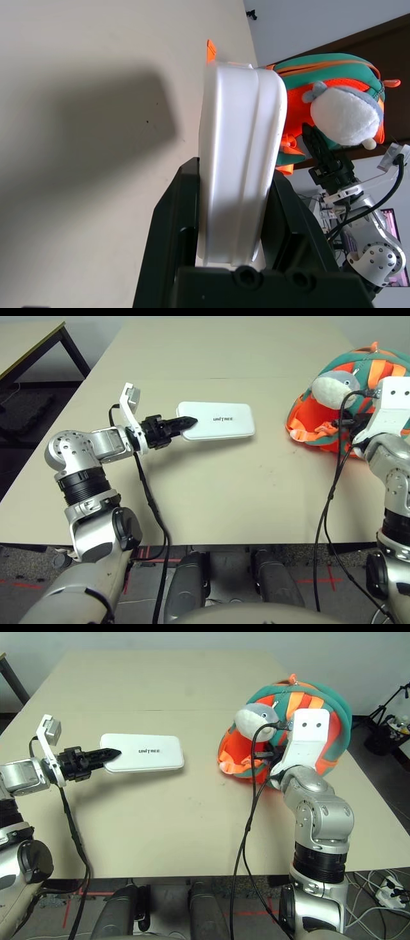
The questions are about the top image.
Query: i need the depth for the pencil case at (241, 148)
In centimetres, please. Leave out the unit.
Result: 9.2
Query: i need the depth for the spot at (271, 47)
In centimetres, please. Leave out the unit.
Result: 218.4
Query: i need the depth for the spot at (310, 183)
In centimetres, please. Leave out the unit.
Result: 228.4
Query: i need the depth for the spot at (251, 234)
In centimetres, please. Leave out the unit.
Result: 10.7
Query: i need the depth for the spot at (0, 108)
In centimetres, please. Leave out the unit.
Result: 16.6
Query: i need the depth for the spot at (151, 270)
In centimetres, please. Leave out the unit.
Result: 6.7
